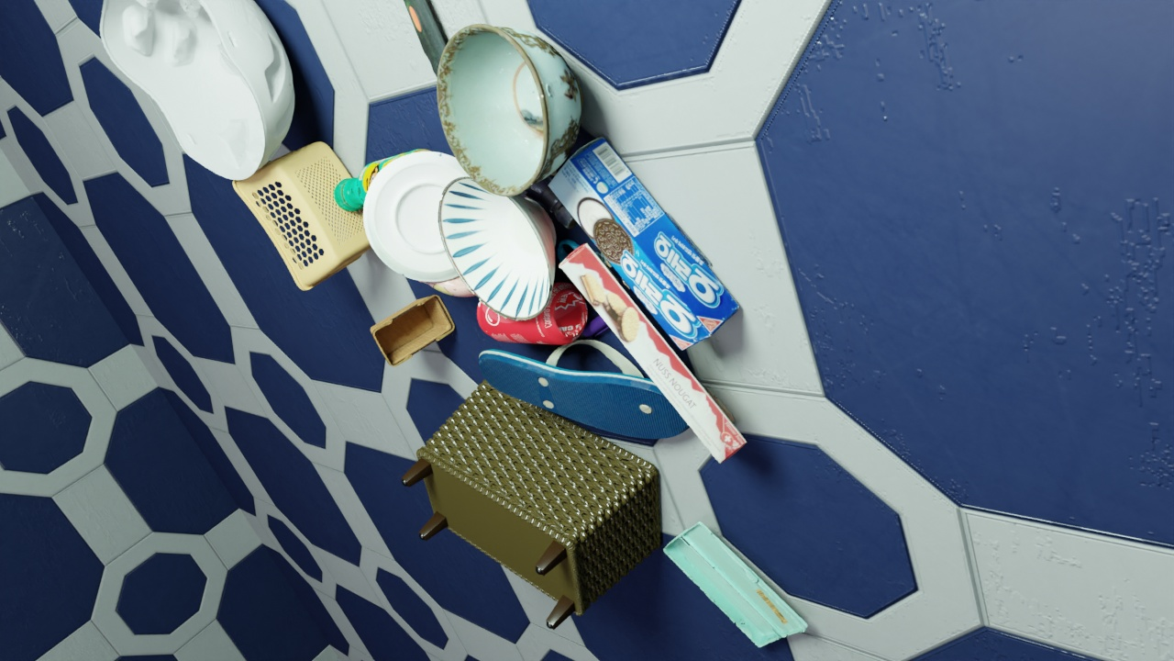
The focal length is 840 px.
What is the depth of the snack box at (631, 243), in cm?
85.7
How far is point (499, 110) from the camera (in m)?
0.775
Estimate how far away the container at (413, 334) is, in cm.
124.2
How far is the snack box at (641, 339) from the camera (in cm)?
90.9
